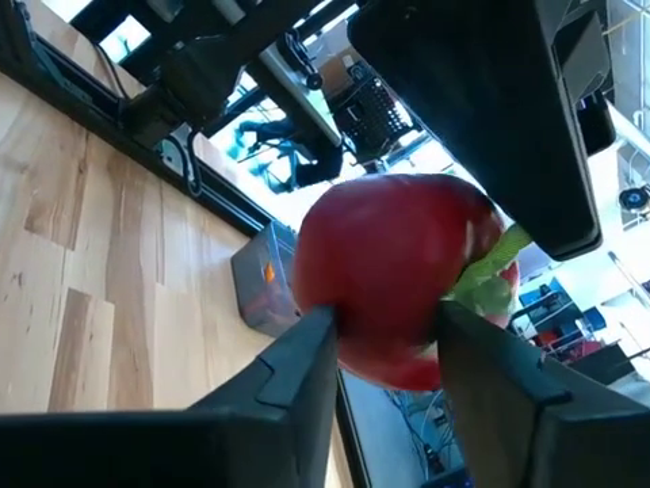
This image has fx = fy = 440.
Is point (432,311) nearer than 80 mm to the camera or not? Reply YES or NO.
NO
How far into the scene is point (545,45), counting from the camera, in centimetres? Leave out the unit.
9.6
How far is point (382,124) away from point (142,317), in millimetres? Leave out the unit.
2294
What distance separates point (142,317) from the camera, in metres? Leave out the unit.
0.436
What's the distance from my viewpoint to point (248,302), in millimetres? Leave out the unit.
574
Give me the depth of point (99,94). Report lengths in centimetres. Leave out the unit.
53.8
